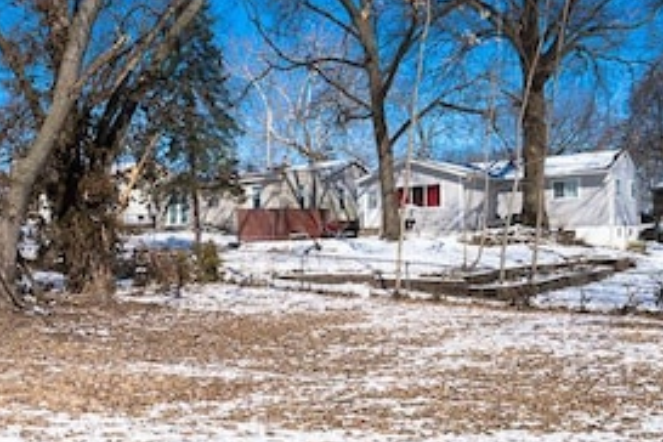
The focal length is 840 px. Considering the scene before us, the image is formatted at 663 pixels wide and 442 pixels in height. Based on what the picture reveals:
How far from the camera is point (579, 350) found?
12679 mm

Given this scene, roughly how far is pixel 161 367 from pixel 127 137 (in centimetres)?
1223

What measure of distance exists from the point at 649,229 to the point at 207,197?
23287mm

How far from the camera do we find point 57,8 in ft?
57.2

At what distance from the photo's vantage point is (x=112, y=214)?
19179mm

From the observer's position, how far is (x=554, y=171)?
47.9 meters

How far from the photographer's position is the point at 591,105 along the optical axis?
244 feet

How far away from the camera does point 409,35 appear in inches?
1464

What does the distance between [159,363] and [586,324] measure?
28.7ft

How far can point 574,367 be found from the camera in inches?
438

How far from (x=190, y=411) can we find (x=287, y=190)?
44.5 meters

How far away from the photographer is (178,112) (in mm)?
22626

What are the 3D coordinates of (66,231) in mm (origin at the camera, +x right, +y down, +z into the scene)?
(-6188, 230, 18908)

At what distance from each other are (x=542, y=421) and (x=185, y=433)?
3253 millimetres

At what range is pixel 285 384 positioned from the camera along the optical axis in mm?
9542

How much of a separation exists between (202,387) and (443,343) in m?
5.24

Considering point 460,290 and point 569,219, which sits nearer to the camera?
point 460,290

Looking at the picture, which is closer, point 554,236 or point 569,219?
point 554,236

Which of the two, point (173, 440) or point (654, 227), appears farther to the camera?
point (654, 227)

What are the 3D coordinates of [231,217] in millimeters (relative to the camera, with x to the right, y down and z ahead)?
(-6295, -216, 52167)

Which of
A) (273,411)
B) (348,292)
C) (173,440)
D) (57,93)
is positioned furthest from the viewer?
(348,292)

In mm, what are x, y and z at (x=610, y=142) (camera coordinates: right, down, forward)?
(23097, -6459, 78171)

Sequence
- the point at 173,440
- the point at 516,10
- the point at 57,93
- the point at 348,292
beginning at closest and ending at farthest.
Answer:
the point at 173,440
the point at 57,93
the point at 348,292
the point at 516,10
